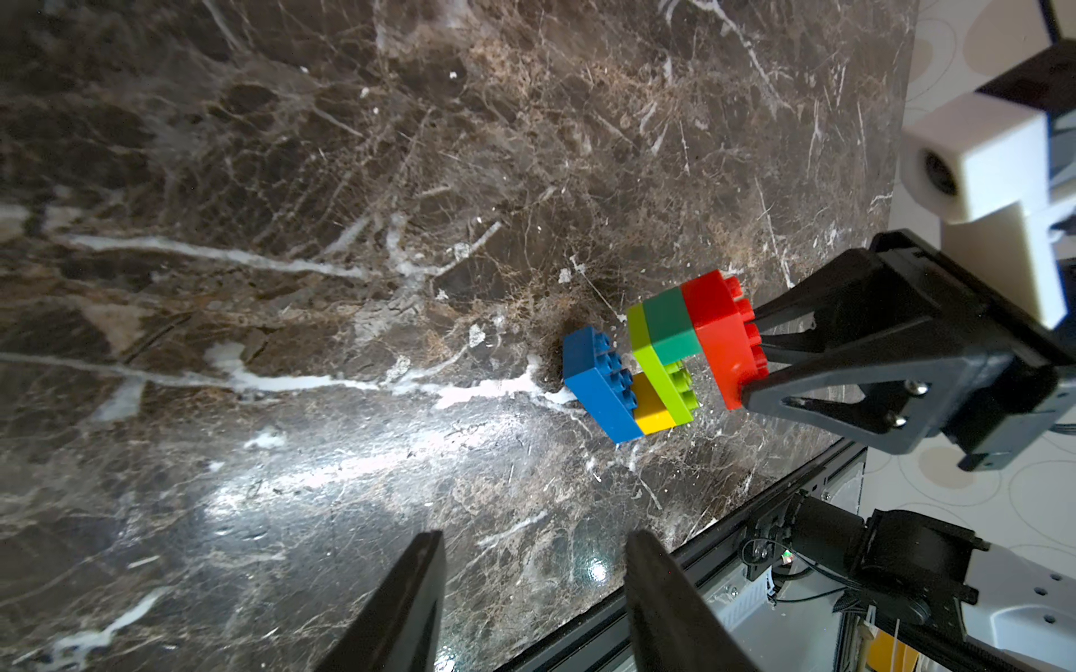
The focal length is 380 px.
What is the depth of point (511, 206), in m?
0.190
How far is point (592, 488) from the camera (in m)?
0.254
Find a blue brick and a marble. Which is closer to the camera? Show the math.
Blue brick: at (596, 374), depth ≈ 19.7 cm
Marble: at (327, 204), depth ≈ 14.5 cm
Depths: 14.5 < 19.7
Closer to the camera: marble
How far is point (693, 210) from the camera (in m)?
0.278
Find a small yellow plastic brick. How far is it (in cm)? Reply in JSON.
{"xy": [652, 416], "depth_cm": 21.4}
